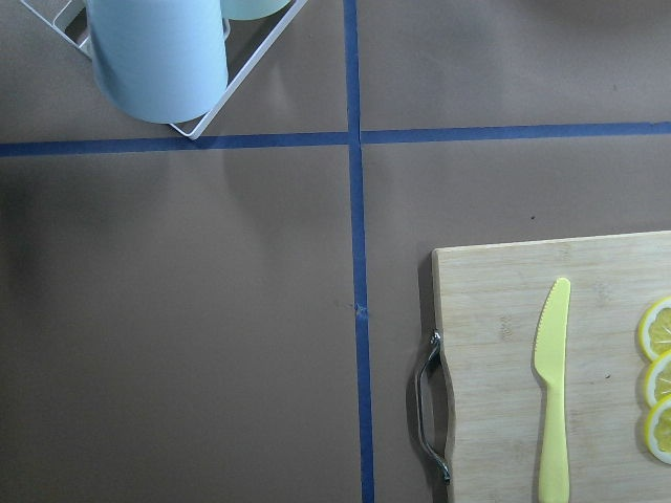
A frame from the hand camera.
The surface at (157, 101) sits 26 centimeters from the camera.
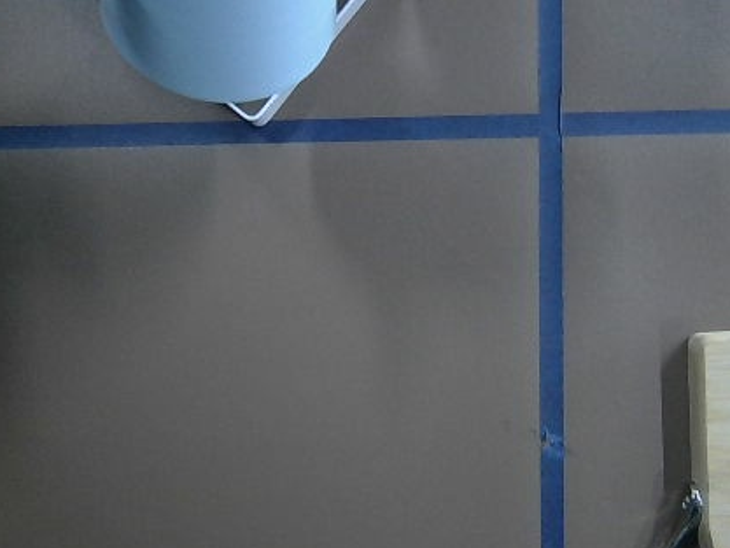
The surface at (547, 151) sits 33 centimeters from the camera.
